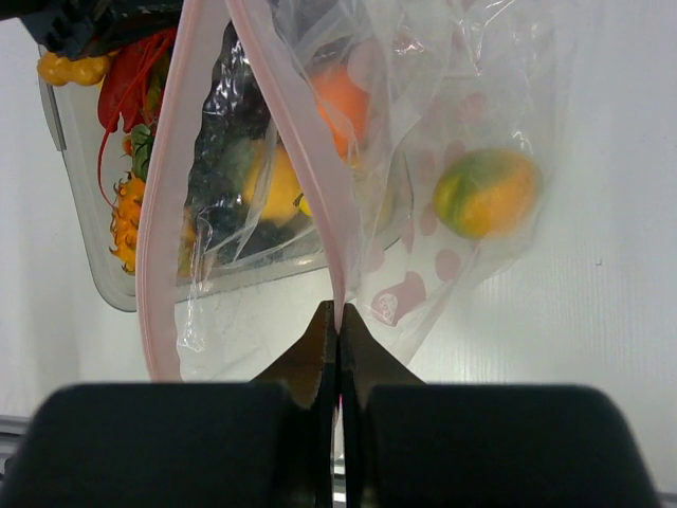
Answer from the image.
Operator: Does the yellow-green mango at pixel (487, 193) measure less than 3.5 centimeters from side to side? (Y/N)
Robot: N
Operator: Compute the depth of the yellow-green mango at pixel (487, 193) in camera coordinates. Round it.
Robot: 15 inches, roughly.
